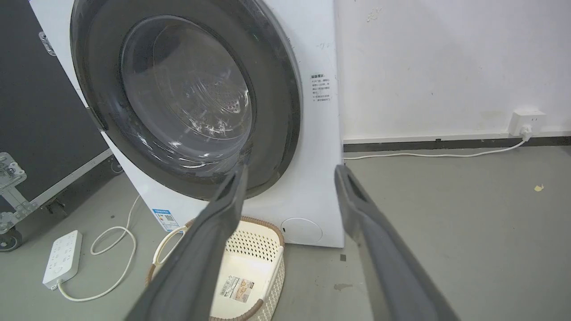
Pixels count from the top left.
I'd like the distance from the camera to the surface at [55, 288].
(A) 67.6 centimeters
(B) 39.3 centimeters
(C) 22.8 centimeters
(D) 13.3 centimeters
A
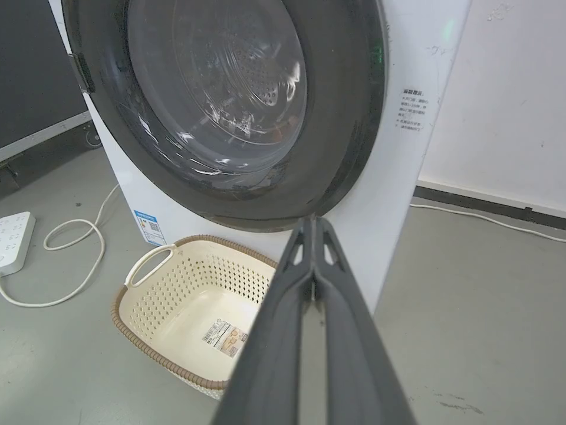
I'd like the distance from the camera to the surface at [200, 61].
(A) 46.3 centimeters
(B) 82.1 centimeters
A
